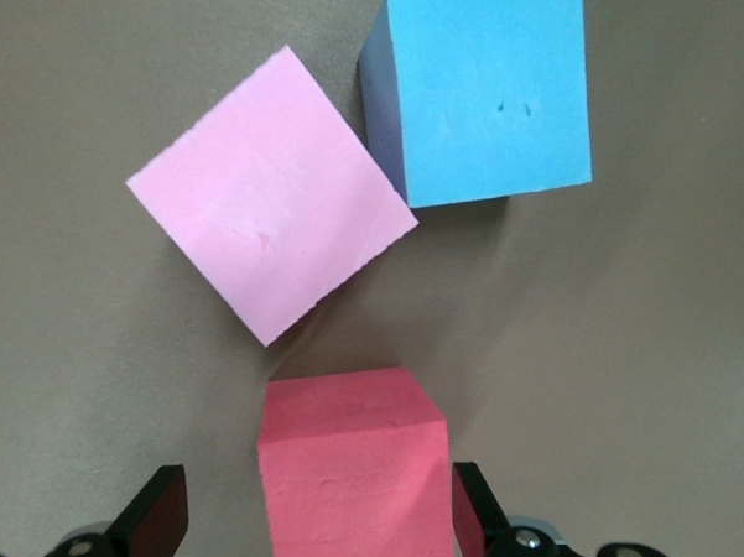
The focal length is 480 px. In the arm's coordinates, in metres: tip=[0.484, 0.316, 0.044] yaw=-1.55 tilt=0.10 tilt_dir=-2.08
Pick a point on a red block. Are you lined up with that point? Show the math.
Red block: pixel (354, 478)
Where the gripper would land: (319, 473)
Offset right in the image ≈ 0.011 m
Offset up in the image ≈ 0.003 m
Image right, in the arm's axes = (cos(yaw), sin(yaw)) = (cos(-1.55), sin(-1.55)) = (0.021, -1.000)
Image up, in the arm's axes = (-sin(yaw), cos(yaw)) = (1.000, 0.021)
Move = offset right * image right + offset up * image up = 0.011 * (0.021, -1.000) + 0.003 * (1.000, 0.021) = (0.003, -0.011) m
New position = tip + move = (0.484, 0.316) + (0.003, -0.011) = (0.487, 0.305) m
Distance to move = sqrt(0.003^2 + (-0.011)^2) = 0.011 m
Lined up (within 0.02 m)? 0.011 < 0.02, so yes
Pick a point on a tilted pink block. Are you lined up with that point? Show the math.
Tilted pink block: pixel (271, 208)
Where the gripper would land: (319, 473)
Offset right in the image ≈ -0.012 m
Offset up in the image ≈ 0.089 m
Image right, in the arm's axes = (cos(yaw), sin(yaw)) = (cos(-1.55), sin(-1.55)) = (0.021, -1.000)
Image up, in the arm's axes = (-sin(yaw), cos(yaw)) = (1.000, 0.021)
Move = offset right * image right + offset up * image up = -0.012 * (0.021, -1.000) + 0.089 * (1.000, 0.021) = (0.089, 0.014) m
New position = tip + move = (0.484, 0.316) + (0.089, 0.014) = (0.573, 0.330) m
Distance to move = sqrt(0.089^2 + 0.014^2) = 0.090 m
Lined up (within 0.02 m)? 0.090 >= 0.02, so no
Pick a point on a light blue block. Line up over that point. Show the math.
Light blue block: pixel (477, 99)
Where the gripper would land: (319, 473)
Offset right in the image ≈ 0.049 m
Offset up in the image ≈ 0.120 m
Image right, in the arm's axes = (cos(yaw), sin(yaw)) = (cos(-1.55), sin(-1.55)) = (0.021, -1.000)
Image up, in the arm's axes = (-sin(yaw), cos(yaw)) = (1.000, 0.021)
Move = offset right * image right + offset up * image up = 0.049 * (0.021, -1.000) + 0.120 * (1.000, 0.021) = (0.121, -0.046) m
New position = tip + move = (0.484, 0.316) + (0.121, -0.046) = (0.605, 0.270) m
Distance to move = sqrt(0.121^2 + (-0.046)^2) = 0.129 m
Already lined up (within 0.02 m)? 0.129 >= 0.02, so no
